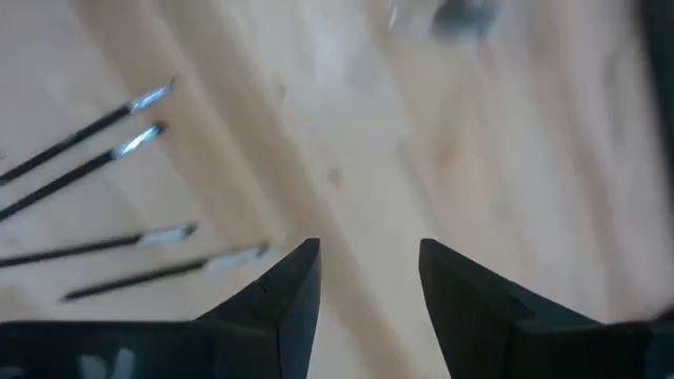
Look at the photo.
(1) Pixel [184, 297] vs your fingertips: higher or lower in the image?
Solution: In the image, pixel [184, 297] appears lower than the fingertips.
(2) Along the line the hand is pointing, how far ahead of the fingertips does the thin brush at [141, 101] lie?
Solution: Approx. 143 mm.
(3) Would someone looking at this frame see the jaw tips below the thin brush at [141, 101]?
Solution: Yes.
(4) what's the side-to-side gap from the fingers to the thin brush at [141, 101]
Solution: Roughly 145 mm to the left for the thin brush at [141, 101].
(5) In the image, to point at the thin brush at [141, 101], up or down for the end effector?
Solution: Up in the wrist-cam view.
